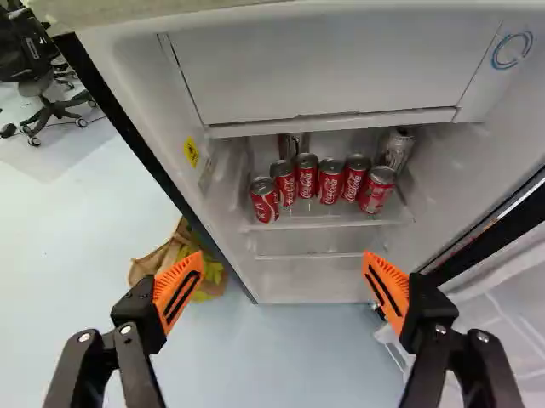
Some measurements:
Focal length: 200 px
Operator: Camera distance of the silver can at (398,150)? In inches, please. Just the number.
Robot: 16.2
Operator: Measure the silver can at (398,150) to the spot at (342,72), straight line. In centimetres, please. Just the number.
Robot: 25.5
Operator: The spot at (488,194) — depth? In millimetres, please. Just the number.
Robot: 277
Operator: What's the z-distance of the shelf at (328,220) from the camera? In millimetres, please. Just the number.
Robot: 496
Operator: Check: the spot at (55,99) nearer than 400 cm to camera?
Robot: yes
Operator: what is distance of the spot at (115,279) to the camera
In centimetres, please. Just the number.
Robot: 83.7
